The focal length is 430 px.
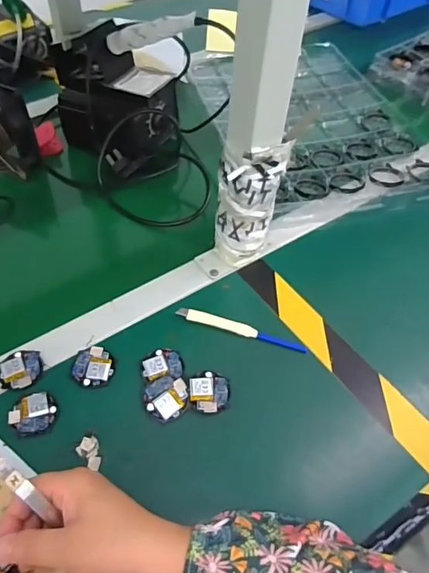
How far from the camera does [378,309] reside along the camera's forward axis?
562mm

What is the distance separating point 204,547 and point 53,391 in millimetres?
212

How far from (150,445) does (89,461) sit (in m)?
0.056

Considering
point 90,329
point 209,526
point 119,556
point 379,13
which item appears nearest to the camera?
point 119,556

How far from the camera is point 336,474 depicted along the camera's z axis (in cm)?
40.8

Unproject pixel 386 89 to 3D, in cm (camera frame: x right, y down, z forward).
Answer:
(30.3, -34.9, 80.8)

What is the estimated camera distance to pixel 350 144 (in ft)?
2.275

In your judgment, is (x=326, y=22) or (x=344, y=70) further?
(x=326, y=22)

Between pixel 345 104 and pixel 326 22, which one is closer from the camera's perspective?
pixel 345 104

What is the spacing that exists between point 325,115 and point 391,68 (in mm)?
177

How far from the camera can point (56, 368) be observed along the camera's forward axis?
43.0 centimetres

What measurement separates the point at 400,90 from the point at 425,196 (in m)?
0.288

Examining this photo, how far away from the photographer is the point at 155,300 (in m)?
0.488

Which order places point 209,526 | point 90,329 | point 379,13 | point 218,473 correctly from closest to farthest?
point 209,526, point 218,473, point 90,329, point 379,13

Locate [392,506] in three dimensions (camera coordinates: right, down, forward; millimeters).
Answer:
(153, 192, 389)

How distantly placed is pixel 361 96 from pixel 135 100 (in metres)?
0.413

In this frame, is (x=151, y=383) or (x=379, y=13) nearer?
(x=151, y=383)

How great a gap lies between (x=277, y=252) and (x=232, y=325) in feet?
0.435

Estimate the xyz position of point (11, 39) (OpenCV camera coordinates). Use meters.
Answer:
(-0.360, -0.436, 0.753)

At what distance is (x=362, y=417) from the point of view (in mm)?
433

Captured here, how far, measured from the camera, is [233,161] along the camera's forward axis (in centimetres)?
42.3

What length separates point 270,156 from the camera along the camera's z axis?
0.415 m

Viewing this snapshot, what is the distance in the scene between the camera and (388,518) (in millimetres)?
384
